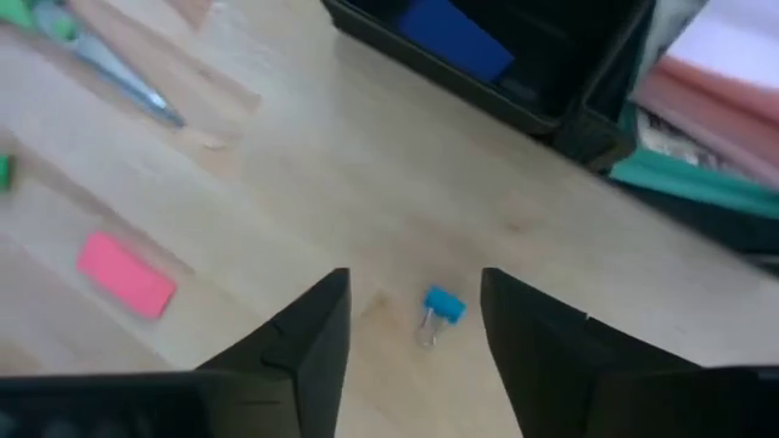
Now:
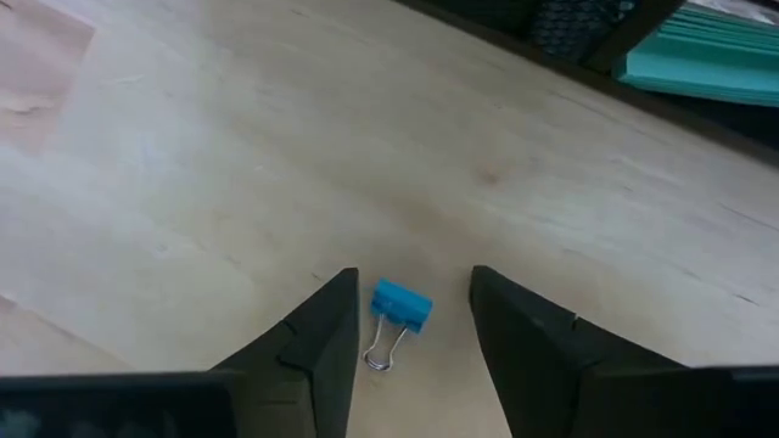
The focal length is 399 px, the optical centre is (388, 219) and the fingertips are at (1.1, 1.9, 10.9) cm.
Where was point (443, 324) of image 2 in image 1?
[471, 321]
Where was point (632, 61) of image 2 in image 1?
[617, 169]
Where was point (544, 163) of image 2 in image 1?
[554, 223]
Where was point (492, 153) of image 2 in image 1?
[518, 213]
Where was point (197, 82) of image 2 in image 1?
[325, 141]
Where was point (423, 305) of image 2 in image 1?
[459, 306]
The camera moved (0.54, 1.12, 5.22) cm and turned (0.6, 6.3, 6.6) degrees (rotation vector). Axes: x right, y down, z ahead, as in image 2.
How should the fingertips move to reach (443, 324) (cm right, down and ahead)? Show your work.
Match in image 1: (471, 321)
Lens distortion: small
Corrected for the turn = (471, 321) rotated by (-0.6, -6.3, -6.6) degrees = (437, 316)
Parallax in y = 316 - 324 = -8 px, too small to triangulate
Depth by eye ≈ 10.2 cm
Right of the camera = (x - centre x) * depth / focal length = (443 - 388) * 10.2 / 399 = 1.4 cm
Down from the camera = (y - centre y) * depth / focal length = (324 - 219) * 10.2 / 399 = 2.7 cm
Offset = (right, down, depth) - fingertips = (1.4, 2.7, 10.2) - (1.1, 1.9, 10.9) = (0.3, 0.8, -0.7) cm
Would the fingertips close on that exact spot? yes
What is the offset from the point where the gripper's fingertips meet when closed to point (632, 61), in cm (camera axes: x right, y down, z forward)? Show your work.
Match in image 1: (617, 169)
Lens distortion: small
Corrected for the turn = (617, 169) rotated by (-0.6, -6.3, -6.6) degrees = (555, 154)
Parallax in y = 154 - 61 = 93 px
Pixels from centre = 154 - 219 = -65 px
Depth = (focal length * move down - pixels from centre * move ahead) / parallax = (399 * 1.12 - (-65) * 5.22) / 93 = (446.88 - (-339.3)) / 93 = 786.18 / 93 = 8.5 cm
Right of the camera = (x - centre x) * depth / focal length = (632 - 388) * 8.5 / 399 = 5.2 cm
Down from the camera = (y - centre y) * depth / focal length = (61 - 219) * 8.5 / 399 = -3.4 cm
Offset = (right, down, depth) - fingertips = (5.2, -3.4, 8.5) - (1.1, 1.9, 10.9) = (4.1, -5.3, -2.4) cm
Would the fingertips close on that exact spot? no
